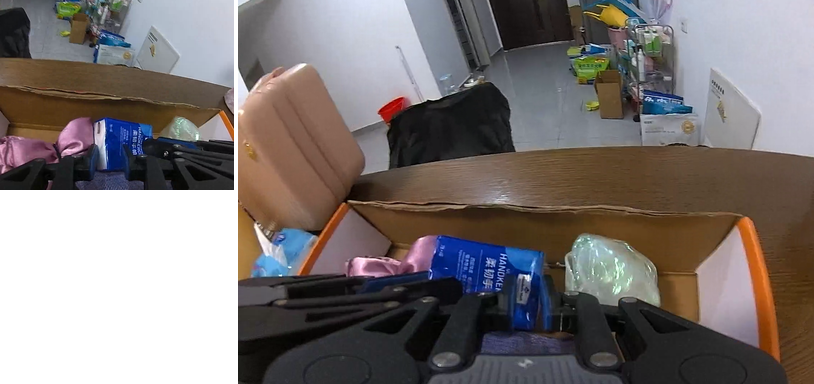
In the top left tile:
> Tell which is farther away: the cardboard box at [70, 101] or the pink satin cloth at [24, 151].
The cardboard box.
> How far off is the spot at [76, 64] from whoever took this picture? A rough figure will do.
Roughly 12 inches.
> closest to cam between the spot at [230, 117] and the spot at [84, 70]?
The spot at [84, 70].
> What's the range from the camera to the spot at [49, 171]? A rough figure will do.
Roughly 3 inches.
